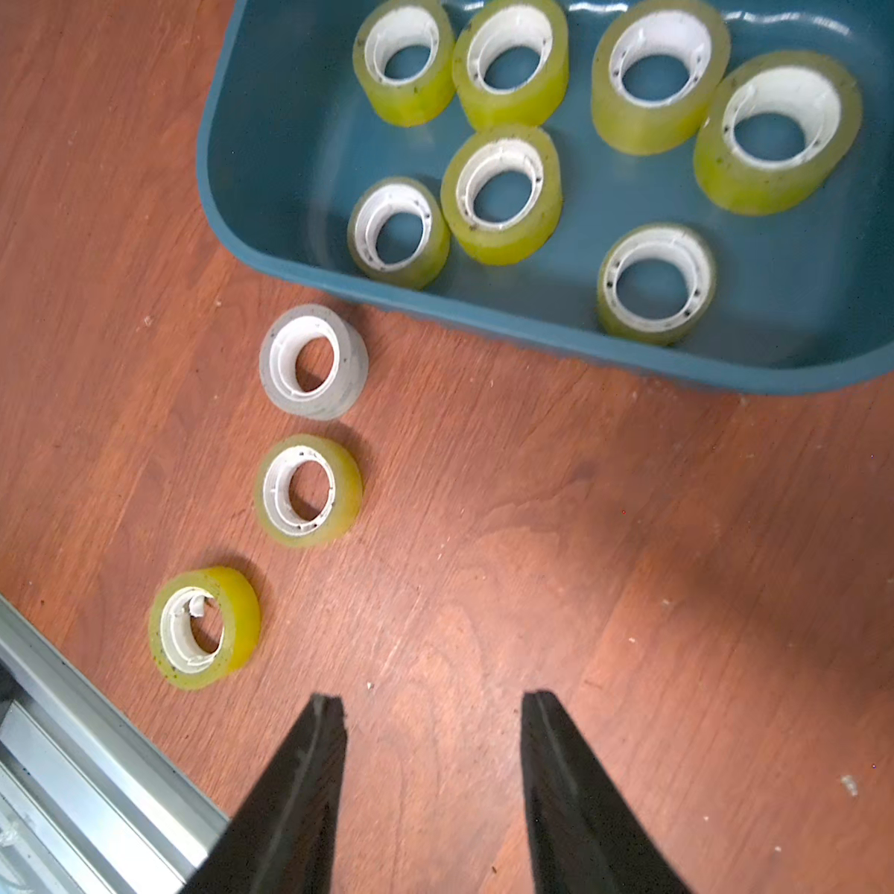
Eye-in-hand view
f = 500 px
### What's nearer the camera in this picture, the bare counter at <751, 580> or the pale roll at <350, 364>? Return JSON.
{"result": "bare counter"}

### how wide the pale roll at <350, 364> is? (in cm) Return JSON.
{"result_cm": 5.0}

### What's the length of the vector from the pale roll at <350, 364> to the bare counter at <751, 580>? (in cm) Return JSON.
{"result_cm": 17.5}

